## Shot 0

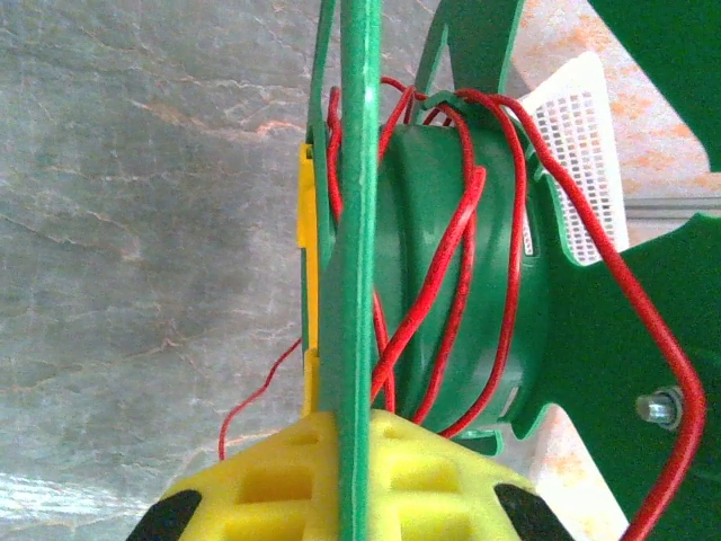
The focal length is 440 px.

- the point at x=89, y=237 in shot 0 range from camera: 28 cm
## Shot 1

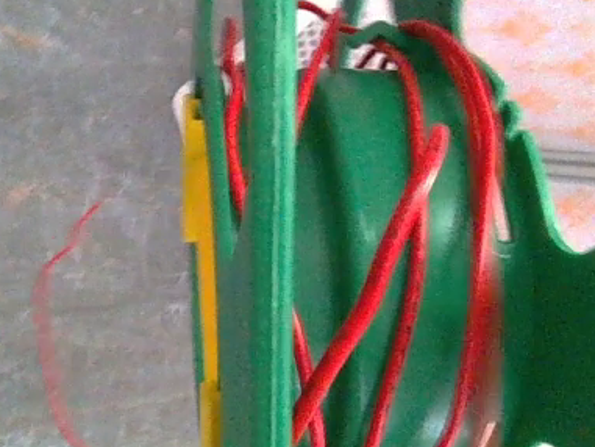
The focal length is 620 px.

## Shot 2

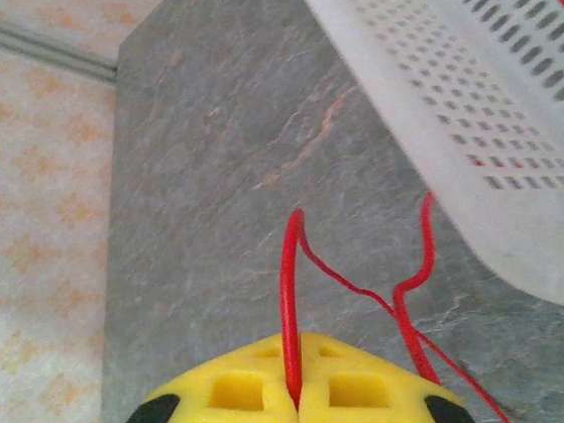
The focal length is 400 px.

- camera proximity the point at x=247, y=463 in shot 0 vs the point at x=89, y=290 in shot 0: the point at x=247, y=463 in shot 0
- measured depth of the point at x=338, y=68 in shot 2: 31 cm
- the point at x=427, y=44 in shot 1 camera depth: 15 cm
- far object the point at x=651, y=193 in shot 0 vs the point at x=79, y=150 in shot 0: the point at x=651, y=193 in shot 0
